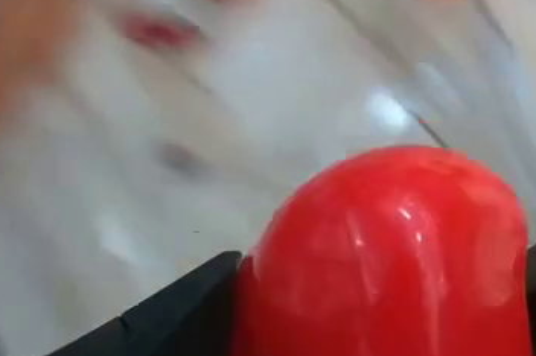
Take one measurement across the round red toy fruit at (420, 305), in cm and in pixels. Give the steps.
Real span ≈ 5.1 cm
Opposite edges: (236, 305), (526, 305)
Span in pixels = 526 − 236 = 290 px
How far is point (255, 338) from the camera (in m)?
0.087
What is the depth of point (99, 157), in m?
0.383
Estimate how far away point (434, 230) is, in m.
0.077
